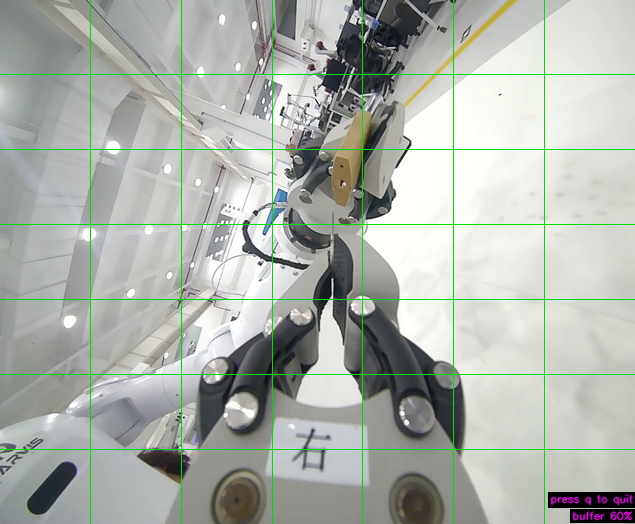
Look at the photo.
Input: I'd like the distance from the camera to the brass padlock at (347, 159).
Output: The brass padlock at (347, 159) sits about 12.3 centimeters away.
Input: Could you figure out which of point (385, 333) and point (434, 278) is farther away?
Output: Point (434, 278).
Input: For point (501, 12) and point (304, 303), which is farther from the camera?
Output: My answer is point (501, 12).
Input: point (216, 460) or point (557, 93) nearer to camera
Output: It's point (216, 460).
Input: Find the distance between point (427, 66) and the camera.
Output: The camera is 259.4 centimeters from point (427, 66).
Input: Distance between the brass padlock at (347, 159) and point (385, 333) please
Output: Best guess: 8.8 centimeters.
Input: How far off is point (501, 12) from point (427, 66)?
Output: Around 119.1 centimeters.
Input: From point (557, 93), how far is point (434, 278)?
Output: Looks like 25.3 centimeters.
